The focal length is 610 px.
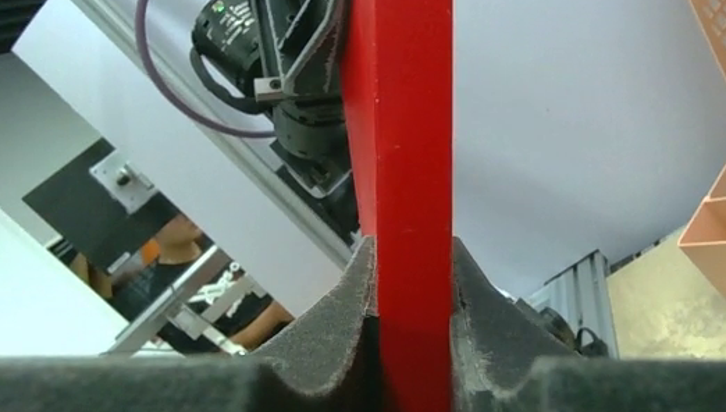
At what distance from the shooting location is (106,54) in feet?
3.18

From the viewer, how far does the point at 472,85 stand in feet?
2.61

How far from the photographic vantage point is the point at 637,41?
71.1cm

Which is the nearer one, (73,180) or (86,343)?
(73,180)

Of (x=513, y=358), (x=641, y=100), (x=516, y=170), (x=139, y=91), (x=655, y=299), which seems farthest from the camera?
(x=139, y=91)

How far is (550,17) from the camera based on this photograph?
0.73 metres

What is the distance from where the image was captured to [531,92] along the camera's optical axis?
0.78 meters

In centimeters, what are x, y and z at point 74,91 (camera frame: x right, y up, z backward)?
(-46.8, 18.8, -102.7)

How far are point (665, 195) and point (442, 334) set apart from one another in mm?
811

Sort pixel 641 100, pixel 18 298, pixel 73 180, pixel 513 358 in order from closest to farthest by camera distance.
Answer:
1. pixel 513 358
2. pixel 641 100
3. pixel 73 180
4. pixel 18 298

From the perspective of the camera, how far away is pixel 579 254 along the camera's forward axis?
0.86 meters

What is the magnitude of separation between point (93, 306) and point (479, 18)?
347.0 cm

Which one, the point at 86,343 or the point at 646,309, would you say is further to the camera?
the point at 86,343

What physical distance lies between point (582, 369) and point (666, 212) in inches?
34.13

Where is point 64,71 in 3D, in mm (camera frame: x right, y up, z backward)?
(-478, 217, -1014)

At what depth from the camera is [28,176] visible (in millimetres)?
4059

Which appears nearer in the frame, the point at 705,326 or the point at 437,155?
the point at 437,155

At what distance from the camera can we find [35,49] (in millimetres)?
1014

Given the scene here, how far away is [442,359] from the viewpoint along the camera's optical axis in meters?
0.07

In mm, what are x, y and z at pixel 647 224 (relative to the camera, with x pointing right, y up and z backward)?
(401, -27, -814)

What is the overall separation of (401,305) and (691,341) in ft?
1.99

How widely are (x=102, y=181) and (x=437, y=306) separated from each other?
5.002 ft
